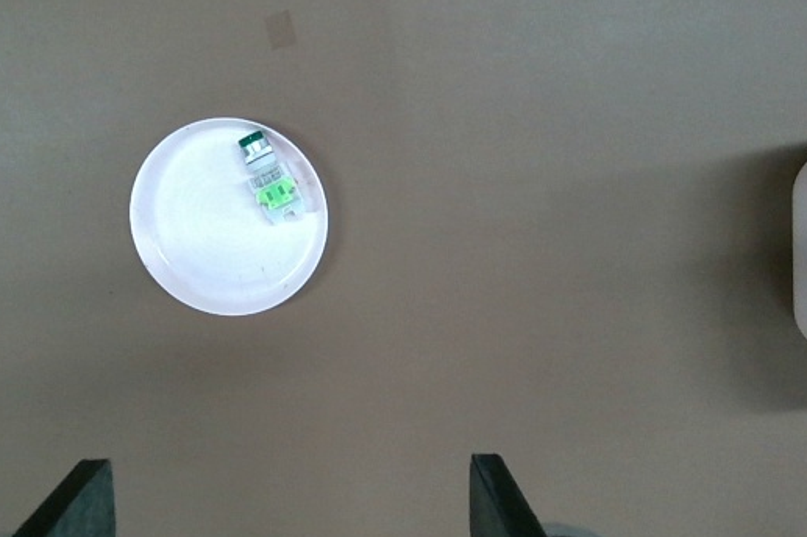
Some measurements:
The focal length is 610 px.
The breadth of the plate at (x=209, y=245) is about 184 mm.
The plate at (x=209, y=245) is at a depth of 579 mm.
